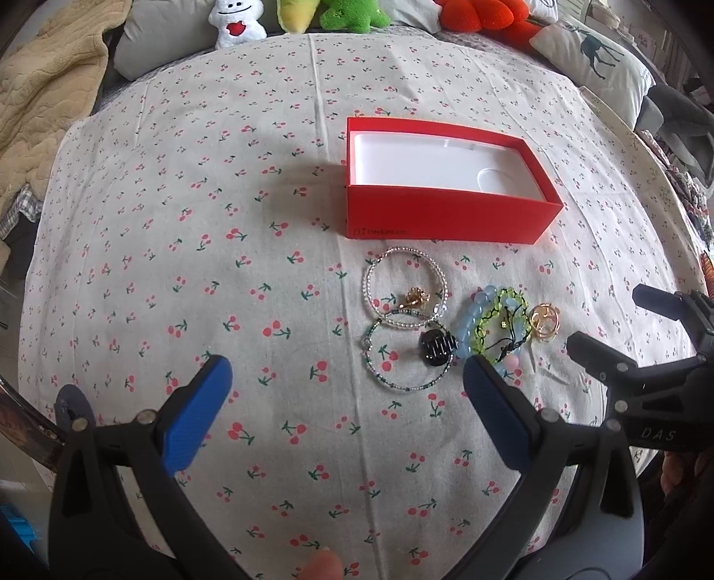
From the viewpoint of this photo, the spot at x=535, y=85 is 13.0 inches away.
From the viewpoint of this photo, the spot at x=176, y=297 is 7.3 inches away.
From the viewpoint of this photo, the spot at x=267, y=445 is 5.6 inches away.
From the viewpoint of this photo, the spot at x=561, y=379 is 6.1 inches away.
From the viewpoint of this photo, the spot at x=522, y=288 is 7.7 inches away.
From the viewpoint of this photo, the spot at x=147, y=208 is 8.9 inches away.
